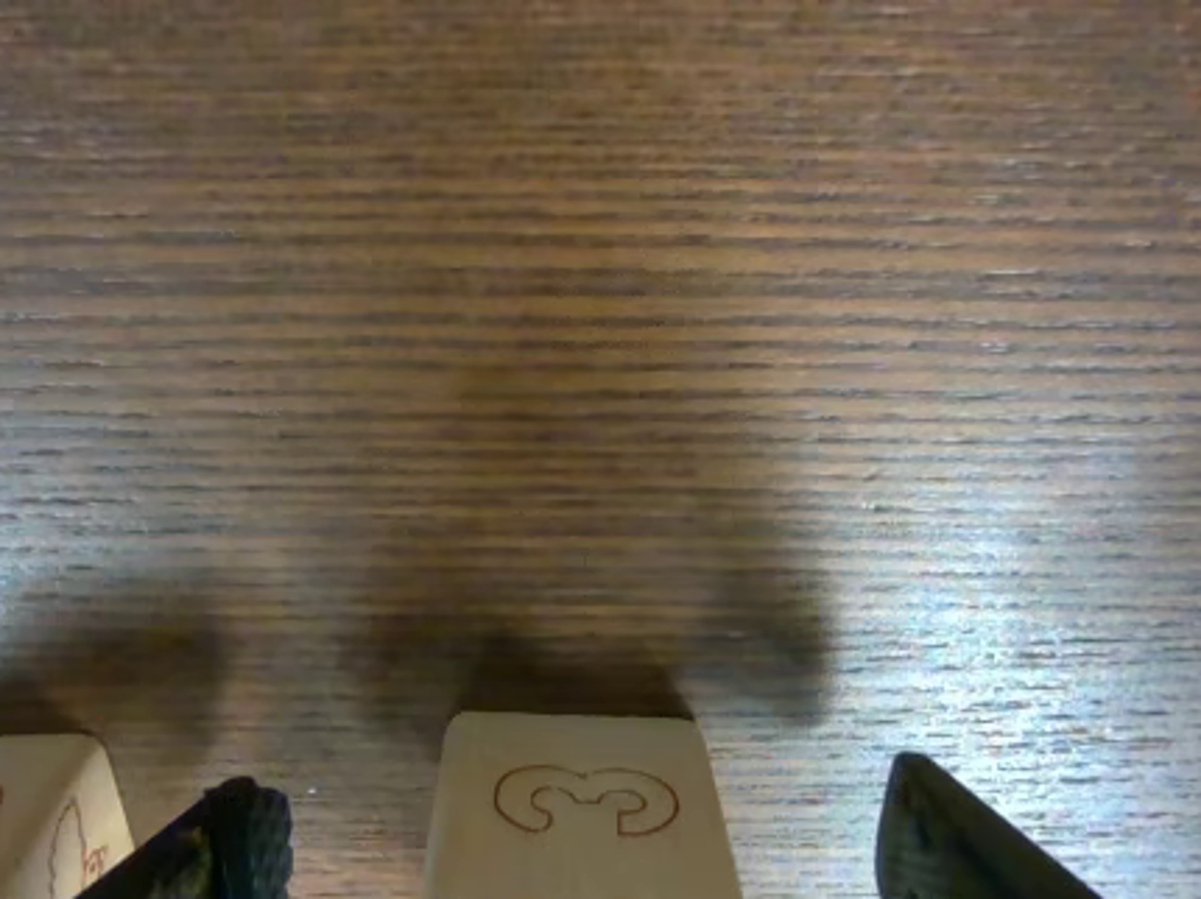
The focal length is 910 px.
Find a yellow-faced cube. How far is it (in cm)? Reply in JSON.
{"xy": [585, 897], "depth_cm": 8.2}
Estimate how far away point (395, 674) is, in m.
0.104
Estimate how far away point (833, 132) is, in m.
0.082
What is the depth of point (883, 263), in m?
0.086
